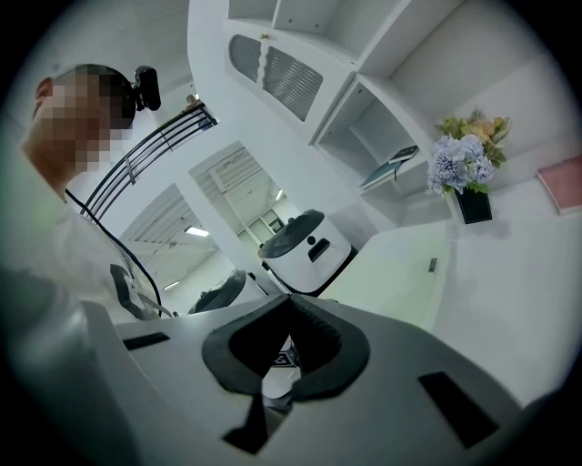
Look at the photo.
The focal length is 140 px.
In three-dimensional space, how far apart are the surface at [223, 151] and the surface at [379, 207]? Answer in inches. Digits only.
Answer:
74.4
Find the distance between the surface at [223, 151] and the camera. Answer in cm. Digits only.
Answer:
155.9
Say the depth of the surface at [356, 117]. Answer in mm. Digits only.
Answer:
426
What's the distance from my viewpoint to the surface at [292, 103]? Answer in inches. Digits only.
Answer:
14.8
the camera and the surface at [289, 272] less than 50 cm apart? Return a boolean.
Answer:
False
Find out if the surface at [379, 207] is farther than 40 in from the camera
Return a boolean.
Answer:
False
